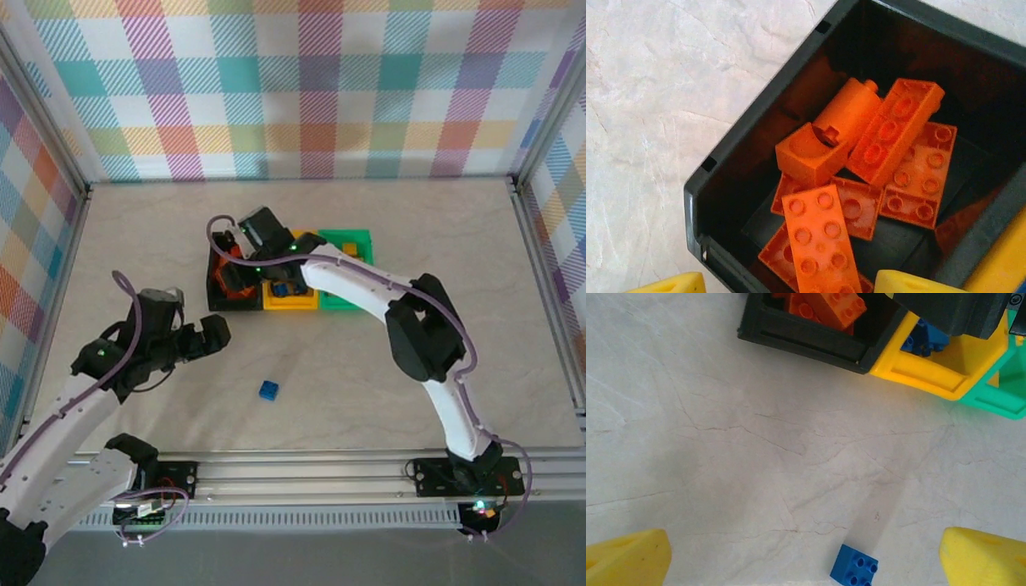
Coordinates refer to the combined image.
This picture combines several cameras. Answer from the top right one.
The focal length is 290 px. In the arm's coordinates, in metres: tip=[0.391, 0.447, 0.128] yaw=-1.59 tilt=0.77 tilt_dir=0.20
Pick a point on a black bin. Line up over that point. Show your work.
Black bin: at (770, 101)
Where the gripper would land: (813, 277)
Offset right in the image ≈ -0.014 m
Offset up in the image ≈ 0.083 m
Image right, in the arm's axes = (cos(yaw), sin(yaw)) = (cos(-1.59), sin(-1.59)) = (-0.019, -1.000)
Image up, in the arm's axes = (-sin(yaw), cos(yaw)) = (1.000, -0.019)
Move = offset right × image right + offset up × image up = -0.014 × (-0.019, -1.000) + 0.083 × (1.000, -0.019) = (0.083, 0.012) m
Target = tip + move = (0.391, 0.447) + (0.083, 0.012) = (0.474, 0.459) m
Distance to move = √(0.083² + 0.012²) = 0.084 m
Lined up already (within 0.02 m)? 0.084 ≥ 0.02, so no
